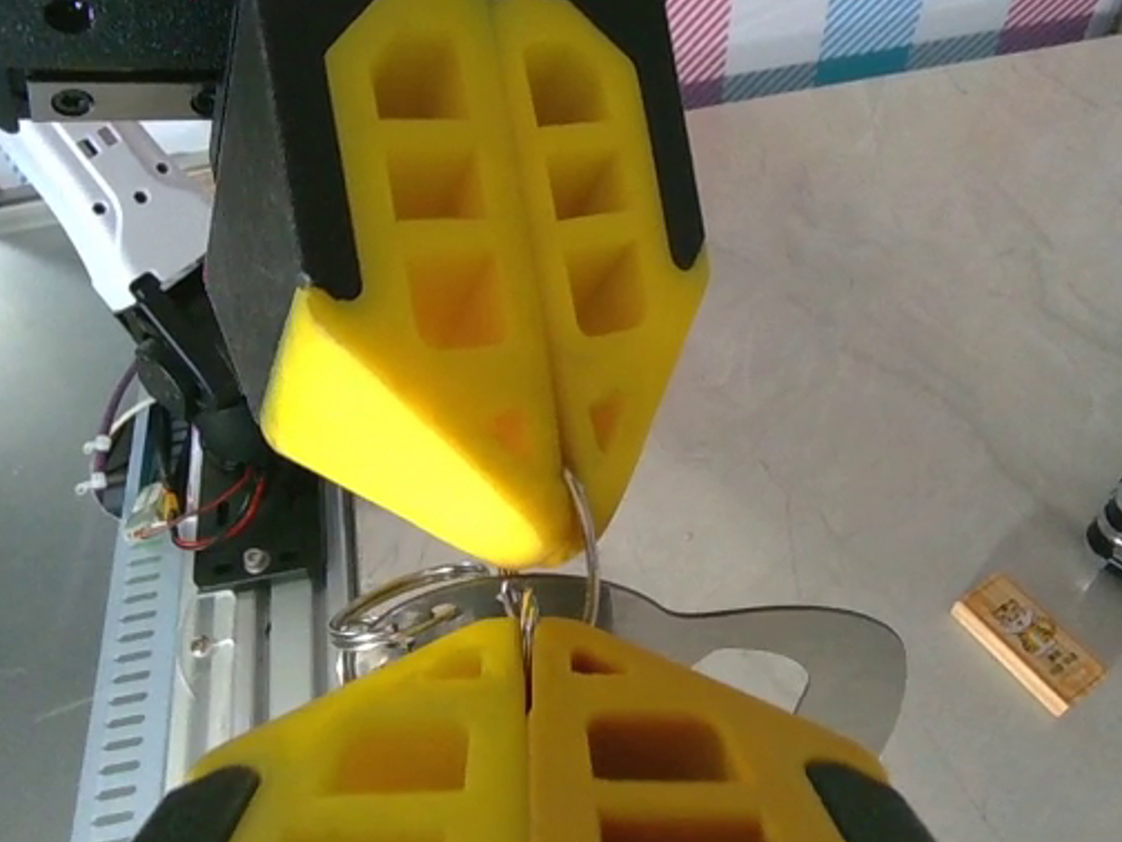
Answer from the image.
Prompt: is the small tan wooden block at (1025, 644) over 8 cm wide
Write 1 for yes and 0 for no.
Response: 0

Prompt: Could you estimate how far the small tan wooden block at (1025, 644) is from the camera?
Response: approximately 39.6 cm

